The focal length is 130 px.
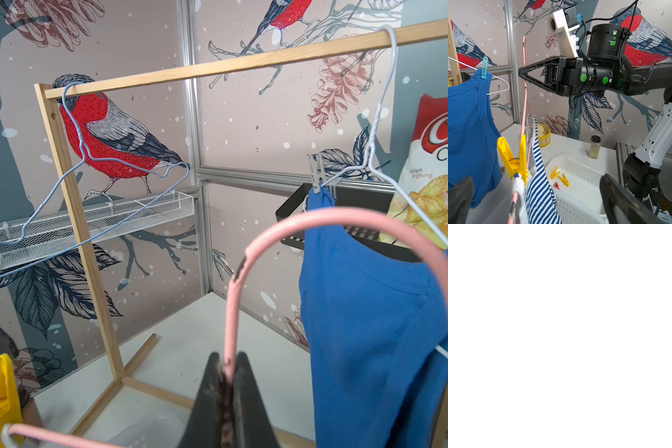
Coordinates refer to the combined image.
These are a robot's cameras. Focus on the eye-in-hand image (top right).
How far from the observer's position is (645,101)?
29.08 inches

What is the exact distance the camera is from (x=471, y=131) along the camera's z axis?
0.334 meters

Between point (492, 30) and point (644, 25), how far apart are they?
0.769 meters

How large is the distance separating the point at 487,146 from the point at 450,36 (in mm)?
334

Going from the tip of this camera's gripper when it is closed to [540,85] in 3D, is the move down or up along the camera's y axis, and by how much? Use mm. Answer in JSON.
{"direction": "up", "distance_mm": 97}

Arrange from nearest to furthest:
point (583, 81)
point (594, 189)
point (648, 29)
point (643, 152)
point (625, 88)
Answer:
1. point (583, 81)
2. point (625, 88)
3. point (643, 152)
4. point (594, 189)
5. point (648, 29)

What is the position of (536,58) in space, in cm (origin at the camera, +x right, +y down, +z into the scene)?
(-16.4, -33.6, 81.4)

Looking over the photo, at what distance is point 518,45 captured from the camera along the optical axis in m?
0.818

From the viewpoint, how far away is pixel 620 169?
0.653 m

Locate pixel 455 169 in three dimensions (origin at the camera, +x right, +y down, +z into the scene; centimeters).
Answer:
(-32.3, 16.9, 33.5)

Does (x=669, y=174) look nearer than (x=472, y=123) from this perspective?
No

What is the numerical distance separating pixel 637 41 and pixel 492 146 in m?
0.752

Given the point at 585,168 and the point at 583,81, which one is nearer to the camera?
the point at 583,81

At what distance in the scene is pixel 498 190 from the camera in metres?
0.468

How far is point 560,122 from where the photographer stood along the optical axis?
3.042 feet

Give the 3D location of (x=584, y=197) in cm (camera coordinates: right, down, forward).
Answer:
(8.4, 29.8, 50.4)

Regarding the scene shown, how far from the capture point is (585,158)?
2.295 feet

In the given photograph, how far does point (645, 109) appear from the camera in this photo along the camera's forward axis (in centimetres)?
75.0

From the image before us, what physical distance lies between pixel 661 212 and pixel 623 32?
1.803ft

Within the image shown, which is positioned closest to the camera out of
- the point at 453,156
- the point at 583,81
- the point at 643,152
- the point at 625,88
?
the point at 583,81

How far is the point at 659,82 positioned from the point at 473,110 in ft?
1.562

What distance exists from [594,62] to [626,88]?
0.283ft

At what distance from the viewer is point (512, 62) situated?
2.784ft

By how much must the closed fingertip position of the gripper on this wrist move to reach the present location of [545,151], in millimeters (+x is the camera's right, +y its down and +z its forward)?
(-67, 159, 616)

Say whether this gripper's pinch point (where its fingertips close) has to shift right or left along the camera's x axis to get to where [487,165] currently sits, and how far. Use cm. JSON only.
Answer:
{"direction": "left", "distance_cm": 21.2}

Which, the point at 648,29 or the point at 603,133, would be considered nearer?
the point at 648,29

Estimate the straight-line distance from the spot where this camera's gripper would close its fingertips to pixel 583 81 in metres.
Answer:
0.209
